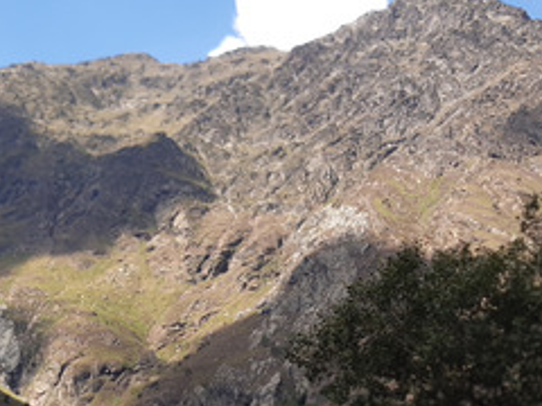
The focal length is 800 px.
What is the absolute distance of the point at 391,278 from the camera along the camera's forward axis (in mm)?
28643

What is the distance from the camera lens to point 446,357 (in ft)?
85.9

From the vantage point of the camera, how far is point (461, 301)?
27.0 meters

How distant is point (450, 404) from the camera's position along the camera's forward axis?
2625 cm

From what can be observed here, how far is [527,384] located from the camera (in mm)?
24161

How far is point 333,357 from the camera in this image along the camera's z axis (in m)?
29.2

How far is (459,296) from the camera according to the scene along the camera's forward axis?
26934mm

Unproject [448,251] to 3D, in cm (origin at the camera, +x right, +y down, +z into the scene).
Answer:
(589, 184, 3022)

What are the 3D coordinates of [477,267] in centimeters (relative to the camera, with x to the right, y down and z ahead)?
(633, 220, 2787)

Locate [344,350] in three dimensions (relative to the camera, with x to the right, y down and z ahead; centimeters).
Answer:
(237, 521, 2877)

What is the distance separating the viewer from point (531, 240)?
96.3ft

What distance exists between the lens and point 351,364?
28.6m
